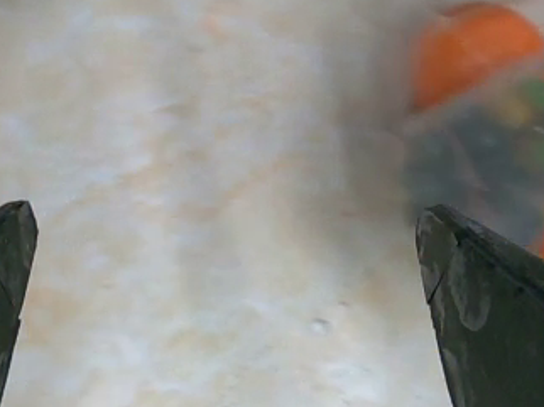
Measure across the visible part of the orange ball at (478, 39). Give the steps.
True size ≈ 7.0 cm
Endpoints: (412, 72), (525, 17)
Size in pixels = sqrt((525 - 412)^2 + (72 - 17)^2) = 126 px
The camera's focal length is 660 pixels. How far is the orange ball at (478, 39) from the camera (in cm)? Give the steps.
Distance from the camera = focal length * true size / size in pixels = 660 * 7.0 / 126 = 36.7 cm
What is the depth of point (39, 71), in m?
0.365
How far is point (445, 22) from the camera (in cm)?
39.5
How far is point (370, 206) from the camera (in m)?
0.398
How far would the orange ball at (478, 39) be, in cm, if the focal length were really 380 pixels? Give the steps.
Distance from the camera = focal length * true size / size in pixels = 380 * 7.0 / 126 = 21.1 cm
